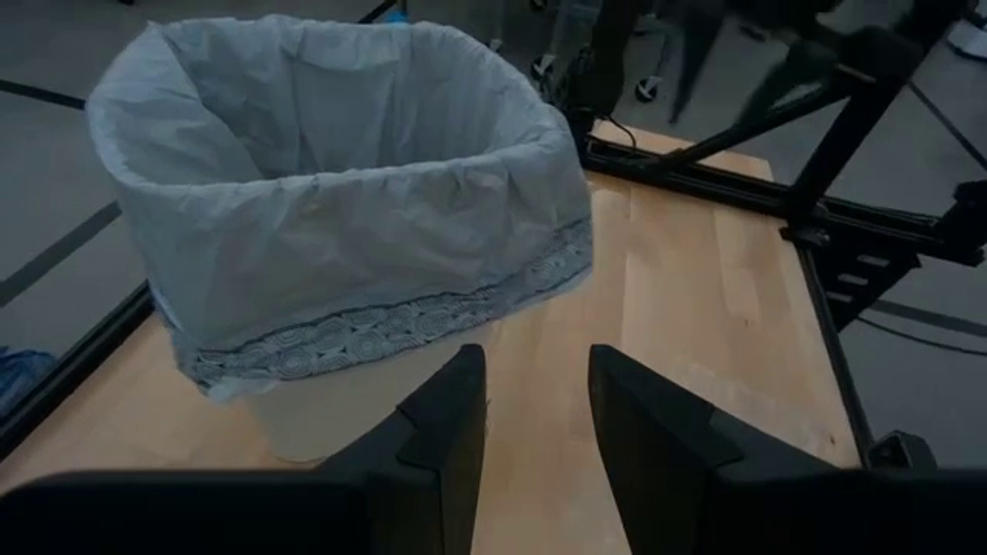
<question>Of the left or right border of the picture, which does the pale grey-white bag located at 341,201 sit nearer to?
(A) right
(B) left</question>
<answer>B</answer>
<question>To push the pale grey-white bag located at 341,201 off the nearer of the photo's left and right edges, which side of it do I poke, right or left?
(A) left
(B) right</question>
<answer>B</answer>
